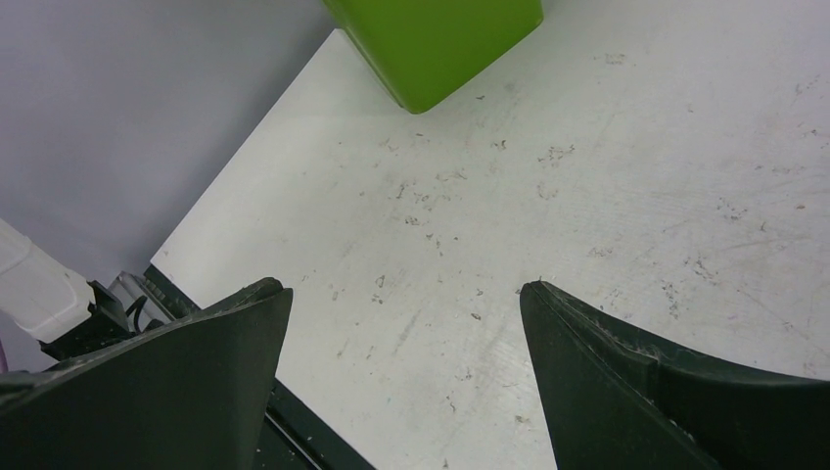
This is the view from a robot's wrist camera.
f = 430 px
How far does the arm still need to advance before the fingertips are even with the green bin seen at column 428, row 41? about 429 mm
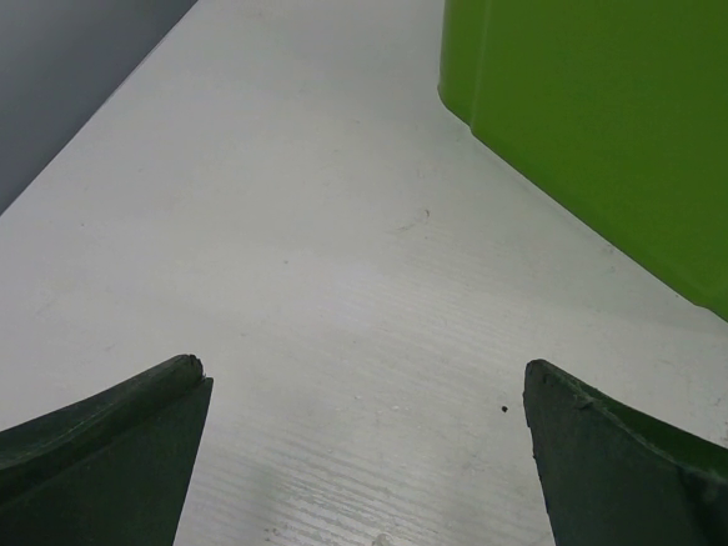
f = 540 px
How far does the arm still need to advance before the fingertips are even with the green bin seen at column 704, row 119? about 93 mm
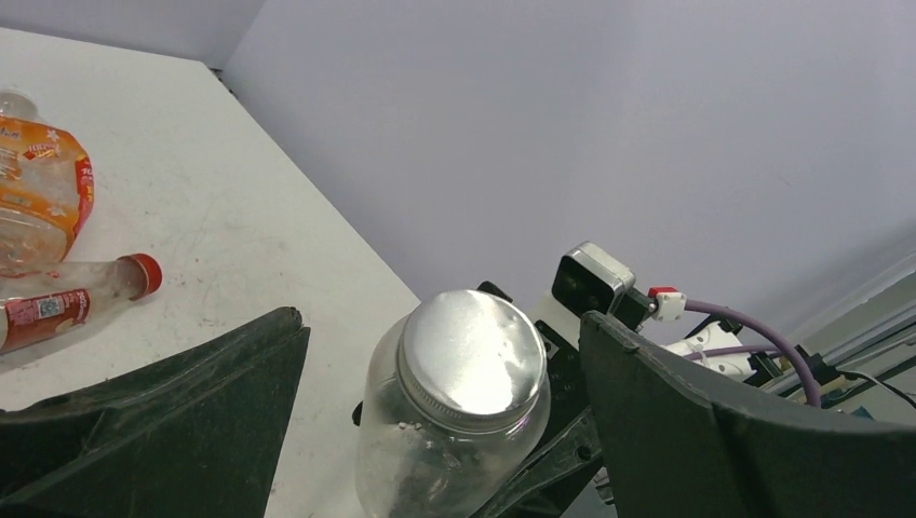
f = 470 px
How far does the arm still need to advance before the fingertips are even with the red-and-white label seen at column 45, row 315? about 94 mm
